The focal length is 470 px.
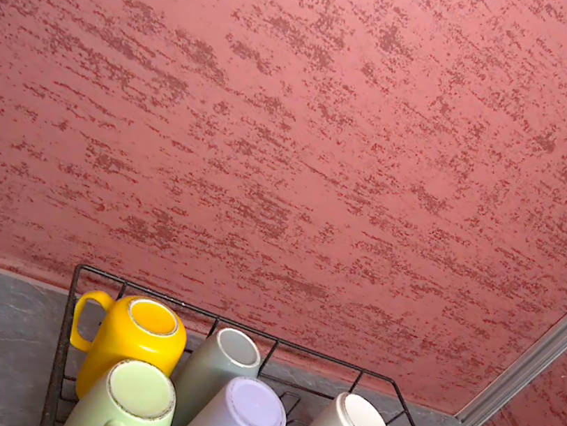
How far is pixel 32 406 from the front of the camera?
435mm

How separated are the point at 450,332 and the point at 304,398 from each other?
304 millimetres

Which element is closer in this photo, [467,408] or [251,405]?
[251,405]

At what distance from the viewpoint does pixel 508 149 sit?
645 millimetres

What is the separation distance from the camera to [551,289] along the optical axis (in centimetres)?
82.5

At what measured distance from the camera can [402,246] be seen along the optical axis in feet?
2.267

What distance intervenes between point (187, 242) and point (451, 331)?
49.6cm

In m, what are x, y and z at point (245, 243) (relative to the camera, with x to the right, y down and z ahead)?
(-0.050, 0.041, 0.629)

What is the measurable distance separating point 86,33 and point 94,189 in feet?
0.517

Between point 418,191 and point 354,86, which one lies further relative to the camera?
point 418,191

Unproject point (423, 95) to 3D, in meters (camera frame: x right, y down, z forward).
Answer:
(0.166, -0.125, 0.577)

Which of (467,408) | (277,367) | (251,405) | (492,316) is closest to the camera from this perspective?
(251,405)

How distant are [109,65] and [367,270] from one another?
42.5 centimetres

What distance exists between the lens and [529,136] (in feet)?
2.110

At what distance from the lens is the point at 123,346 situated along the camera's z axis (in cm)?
41.2

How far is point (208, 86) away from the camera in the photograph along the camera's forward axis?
521 millimetres

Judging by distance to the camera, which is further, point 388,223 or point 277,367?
point 277,367

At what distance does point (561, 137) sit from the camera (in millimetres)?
655

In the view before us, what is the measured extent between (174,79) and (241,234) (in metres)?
0.201

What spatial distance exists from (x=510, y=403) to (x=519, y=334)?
150 millimetres

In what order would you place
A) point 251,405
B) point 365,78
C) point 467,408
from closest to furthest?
point 251,405 → point 365,78 → point 467,408

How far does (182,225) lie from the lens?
596mm

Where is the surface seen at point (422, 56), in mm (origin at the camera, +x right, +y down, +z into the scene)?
(157, -159, 553)
